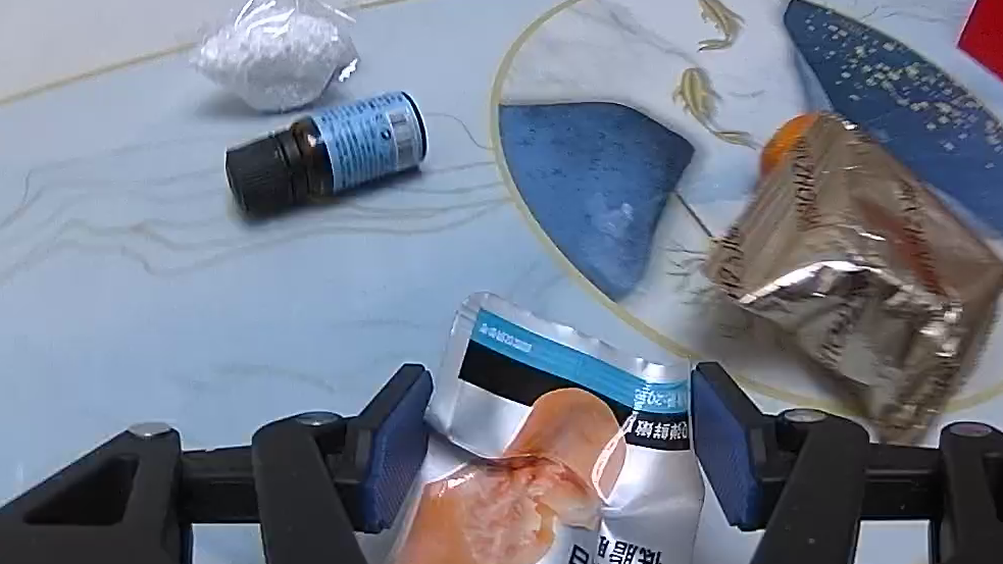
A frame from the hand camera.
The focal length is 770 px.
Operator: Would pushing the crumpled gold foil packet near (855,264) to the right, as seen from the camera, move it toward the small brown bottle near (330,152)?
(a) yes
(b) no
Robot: b
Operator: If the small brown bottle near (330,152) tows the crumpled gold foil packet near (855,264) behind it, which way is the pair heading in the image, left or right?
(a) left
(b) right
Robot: a
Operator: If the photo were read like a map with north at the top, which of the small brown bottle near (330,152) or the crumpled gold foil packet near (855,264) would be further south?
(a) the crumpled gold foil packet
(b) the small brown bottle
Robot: a
